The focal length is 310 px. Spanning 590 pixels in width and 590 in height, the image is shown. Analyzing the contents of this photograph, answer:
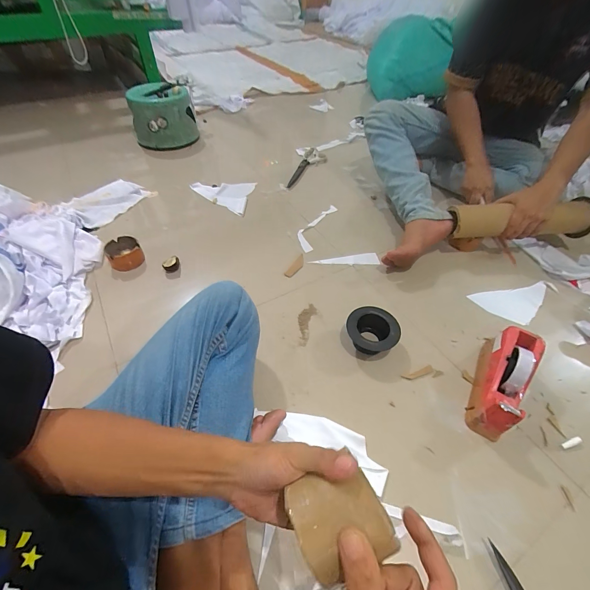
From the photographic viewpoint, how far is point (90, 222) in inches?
36.15

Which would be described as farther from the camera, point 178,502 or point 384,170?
point 384,170

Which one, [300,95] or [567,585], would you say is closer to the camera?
[567,585]

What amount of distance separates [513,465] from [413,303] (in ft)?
1.196

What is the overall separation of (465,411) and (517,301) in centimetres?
36.3

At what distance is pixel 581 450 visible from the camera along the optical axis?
1.761 feet

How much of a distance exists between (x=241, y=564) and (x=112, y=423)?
251 mm

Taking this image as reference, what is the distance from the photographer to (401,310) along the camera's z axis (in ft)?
2.425

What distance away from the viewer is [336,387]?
1.987 feet

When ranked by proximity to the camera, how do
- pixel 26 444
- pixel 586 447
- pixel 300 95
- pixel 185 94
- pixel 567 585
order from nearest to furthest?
1. pixel 26 444
2. pixel 567 585
3. pixel 586 447
4. pixel 185 94
5. pixel 300 95

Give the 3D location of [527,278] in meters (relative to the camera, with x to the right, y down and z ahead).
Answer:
(0.630, -0.044, 0.832)

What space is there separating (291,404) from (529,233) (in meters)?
0.768

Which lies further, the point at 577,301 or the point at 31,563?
the point at 577,301

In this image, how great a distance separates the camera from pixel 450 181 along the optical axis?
1124 mm

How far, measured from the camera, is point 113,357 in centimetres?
64.1

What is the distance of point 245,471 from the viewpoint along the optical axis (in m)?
0.290

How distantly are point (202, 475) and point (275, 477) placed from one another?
7.9 cm

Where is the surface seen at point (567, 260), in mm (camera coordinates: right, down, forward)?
(783, -99, 883)

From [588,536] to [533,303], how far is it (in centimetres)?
47.8

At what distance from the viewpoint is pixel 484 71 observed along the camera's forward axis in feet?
3.177

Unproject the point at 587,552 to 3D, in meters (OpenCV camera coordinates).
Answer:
(0.432, 0.379, 0.453)

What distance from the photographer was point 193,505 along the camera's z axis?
0.382m

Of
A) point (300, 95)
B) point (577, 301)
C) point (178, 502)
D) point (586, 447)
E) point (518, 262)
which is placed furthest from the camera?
point (300, 95)
